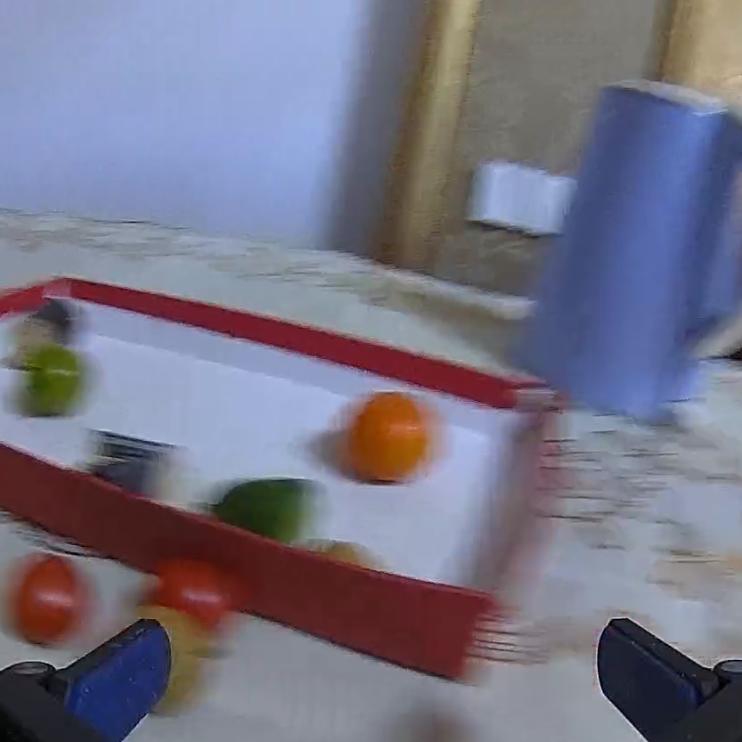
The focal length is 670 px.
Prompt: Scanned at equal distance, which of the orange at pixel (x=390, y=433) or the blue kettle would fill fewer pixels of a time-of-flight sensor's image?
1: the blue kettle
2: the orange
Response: 2

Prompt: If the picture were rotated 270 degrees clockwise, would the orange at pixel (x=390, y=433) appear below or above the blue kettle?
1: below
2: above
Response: 1

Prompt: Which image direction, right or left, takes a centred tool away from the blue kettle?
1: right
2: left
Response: 2

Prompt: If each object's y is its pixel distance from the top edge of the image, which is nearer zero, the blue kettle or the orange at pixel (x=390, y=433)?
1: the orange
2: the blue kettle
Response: 2

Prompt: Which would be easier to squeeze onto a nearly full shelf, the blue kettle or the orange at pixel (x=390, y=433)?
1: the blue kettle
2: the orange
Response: 2

